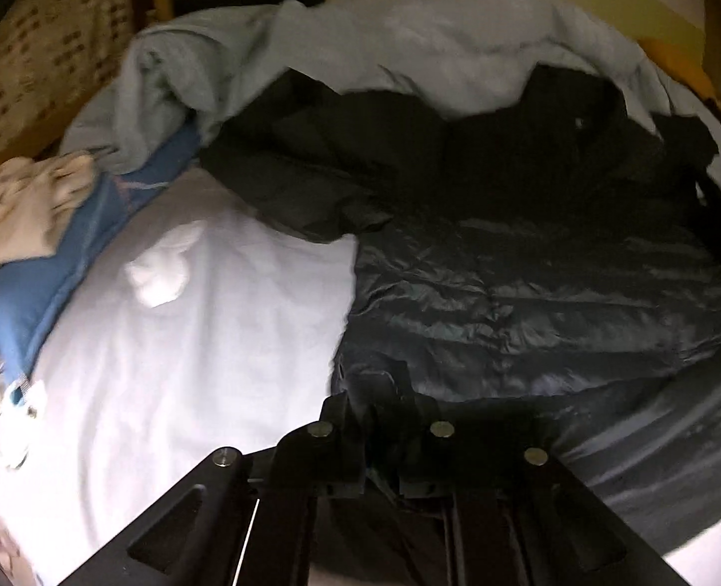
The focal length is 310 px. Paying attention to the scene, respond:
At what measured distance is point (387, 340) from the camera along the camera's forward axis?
0.206 meters

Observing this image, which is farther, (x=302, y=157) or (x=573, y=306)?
(x=302, y=157)

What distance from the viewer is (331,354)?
0.213 metres

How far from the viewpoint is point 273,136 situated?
28.7 cm

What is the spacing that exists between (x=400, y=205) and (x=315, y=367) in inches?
7.21

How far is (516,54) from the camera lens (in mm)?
335

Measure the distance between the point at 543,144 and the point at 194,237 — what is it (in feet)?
1.528

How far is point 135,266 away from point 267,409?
27.0 centimetres

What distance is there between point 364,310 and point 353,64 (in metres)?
0.397

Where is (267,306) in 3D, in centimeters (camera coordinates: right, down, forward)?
(-7.7, 1.1, 24.6)

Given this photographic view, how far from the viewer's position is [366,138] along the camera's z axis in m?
0.297

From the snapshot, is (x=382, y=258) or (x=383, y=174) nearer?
(x=382, y=258)

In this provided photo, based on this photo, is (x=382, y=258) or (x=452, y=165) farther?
(x=452, y=165)

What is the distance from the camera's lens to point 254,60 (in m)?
0.407

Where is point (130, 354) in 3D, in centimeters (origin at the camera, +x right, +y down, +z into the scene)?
(-21.2, 5.6, 22.0)

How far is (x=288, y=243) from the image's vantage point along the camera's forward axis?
299mm

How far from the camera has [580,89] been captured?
28.3 cm
